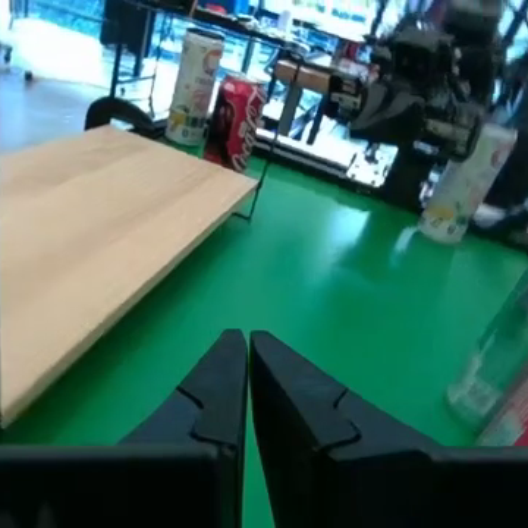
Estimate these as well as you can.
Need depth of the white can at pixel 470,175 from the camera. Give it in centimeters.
58.6 cm.
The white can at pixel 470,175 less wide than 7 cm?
Yes.
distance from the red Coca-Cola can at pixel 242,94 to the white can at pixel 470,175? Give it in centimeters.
30.5 cm.
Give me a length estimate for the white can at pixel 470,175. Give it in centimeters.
15.2 cm.
